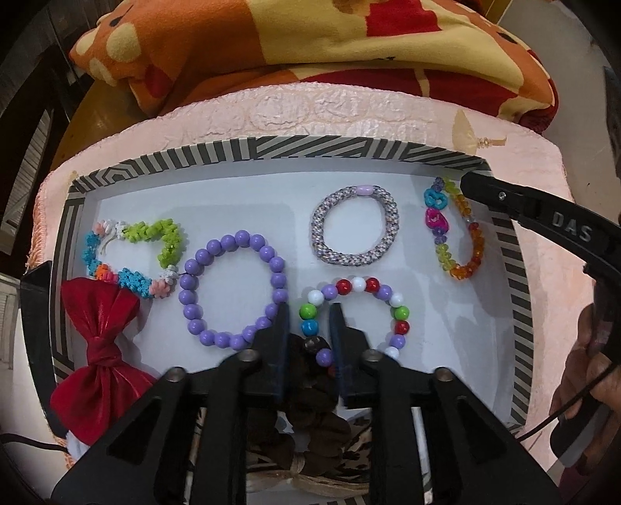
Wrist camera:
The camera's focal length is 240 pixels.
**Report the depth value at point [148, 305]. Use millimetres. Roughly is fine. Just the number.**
125

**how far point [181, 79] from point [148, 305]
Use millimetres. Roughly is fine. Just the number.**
167

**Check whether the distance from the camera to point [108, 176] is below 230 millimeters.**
Yes.

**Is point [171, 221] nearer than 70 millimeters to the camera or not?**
No.

